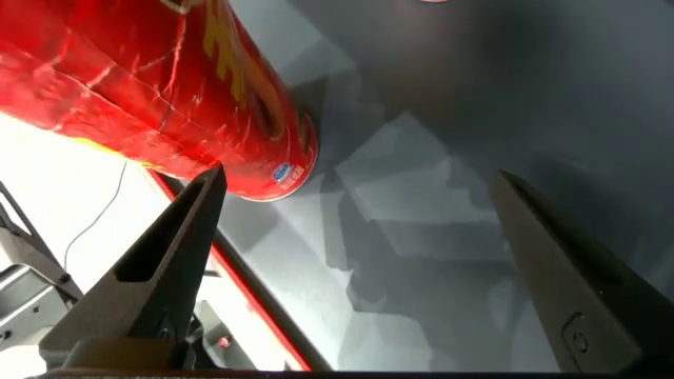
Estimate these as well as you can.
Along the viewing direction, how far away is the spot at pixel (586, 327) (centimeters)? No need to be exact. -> 7 cm
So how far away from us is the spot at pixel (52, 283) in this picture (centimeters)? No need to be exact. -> 37 cm
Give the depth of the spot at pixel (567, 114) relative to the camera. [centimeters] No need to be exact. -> 21 cm
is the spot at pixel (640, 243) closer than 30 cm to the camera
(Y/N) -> Y
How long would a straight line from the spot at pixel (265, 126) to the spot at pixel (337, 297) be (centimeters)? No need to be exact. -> 11 cm
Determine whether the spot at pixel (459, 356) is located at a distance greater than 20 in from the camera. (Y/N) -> N
